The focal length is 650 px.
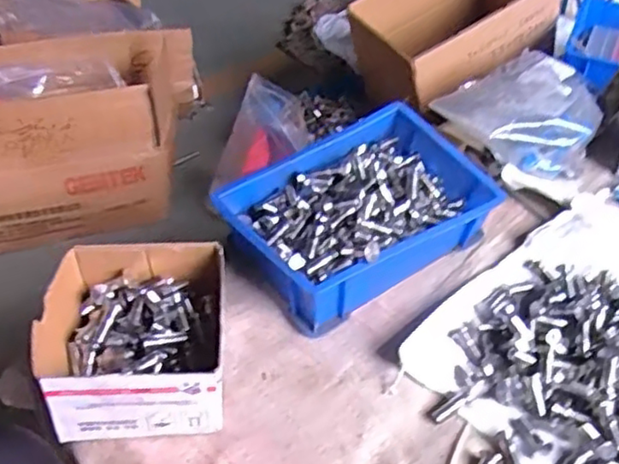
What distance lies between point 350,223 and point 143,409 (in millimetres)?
253

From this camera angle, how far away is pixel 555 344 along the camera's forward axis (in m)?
0.596

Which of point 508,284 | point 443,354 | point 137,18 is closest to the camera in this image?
point 443,354

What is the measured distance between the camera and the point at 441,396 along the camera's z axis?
0.584m

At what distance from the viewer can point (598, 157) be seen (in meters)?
0.915

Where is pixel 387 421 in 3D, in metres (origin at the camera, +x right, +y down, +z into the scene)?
(0.069, 0.165, 0.567)

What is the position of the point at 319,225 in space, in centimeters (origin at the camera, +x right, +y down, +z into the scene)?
(1.0, -0.6, 64.1)

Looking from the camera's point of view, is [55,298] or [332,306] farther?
[332,306]

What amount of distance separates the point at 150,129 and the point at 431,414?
0.757m

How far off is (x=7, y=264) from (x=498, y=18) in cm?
93.3

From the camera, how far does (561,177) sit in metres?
0.823

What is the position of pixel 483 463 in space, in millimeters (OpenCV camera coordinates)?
(142, 189, 525)

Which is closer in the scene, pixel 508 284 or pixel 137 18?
pixel 508 284

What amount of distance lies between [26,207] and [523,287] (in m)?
0.828

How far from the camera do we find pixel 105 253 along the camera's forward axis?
598 mm

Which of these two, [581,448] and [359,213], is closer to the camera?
[581,448]

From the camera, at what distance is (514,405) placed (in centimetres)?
57.1

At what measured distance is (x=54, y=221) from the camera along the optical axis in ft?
3.738

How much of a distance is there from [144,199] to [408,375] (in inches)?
28.37

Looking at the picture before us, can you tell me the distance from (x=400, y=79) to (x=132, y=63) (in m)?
0.541

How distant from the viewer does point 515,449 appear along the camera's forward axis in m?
0.540

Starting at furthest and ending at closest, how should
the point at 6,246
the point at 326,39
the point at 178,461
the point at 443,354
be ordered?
the point at 326,39 > the point at 6,246 > the point at 443,354 > the point at 178,461

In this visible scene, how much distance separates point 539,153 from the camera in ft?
2.611
